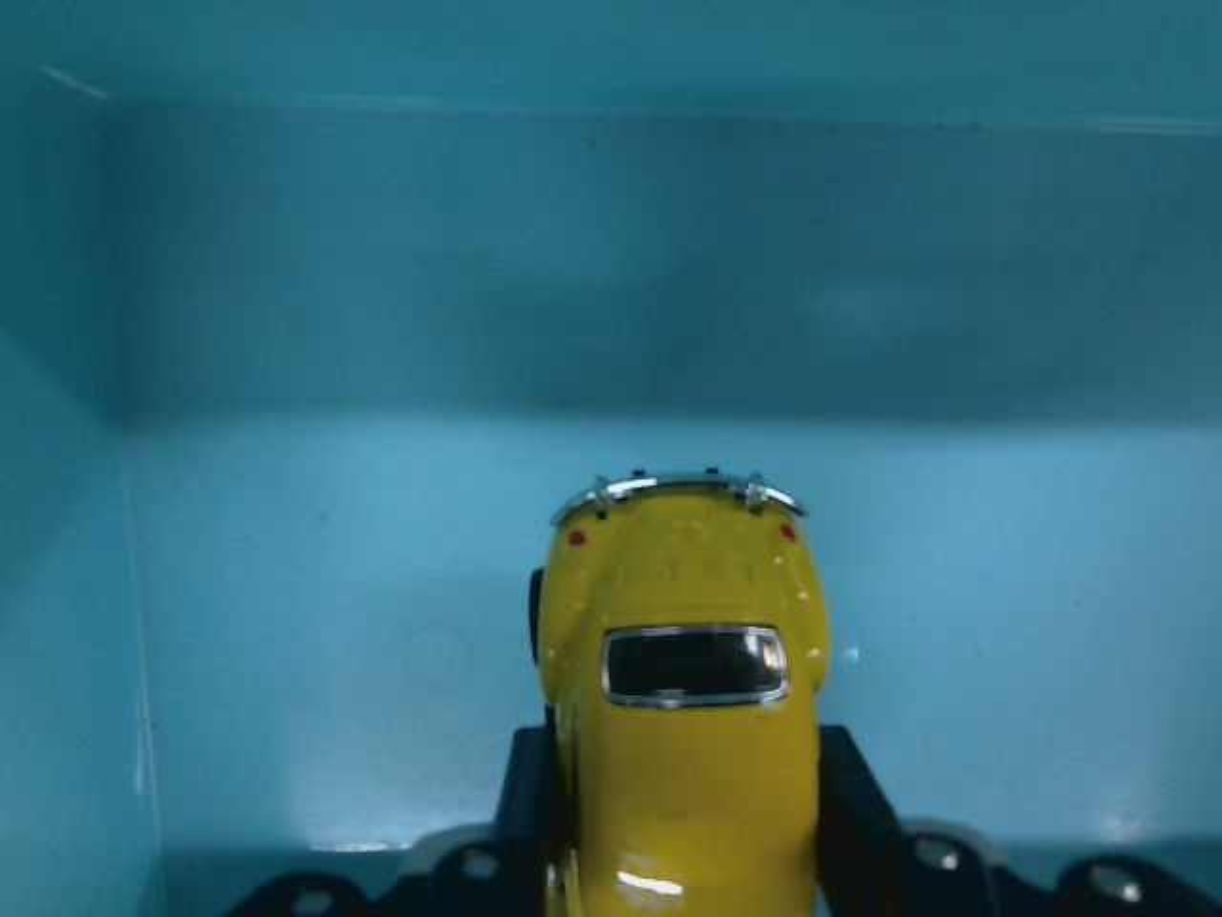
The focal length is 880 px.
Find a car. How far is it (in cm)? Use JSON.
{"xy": [680, 640], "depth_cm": 12.2}
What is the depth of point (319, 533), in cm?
18.4
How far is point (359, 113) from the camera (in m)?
0.167
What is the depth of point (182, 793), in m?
0.194
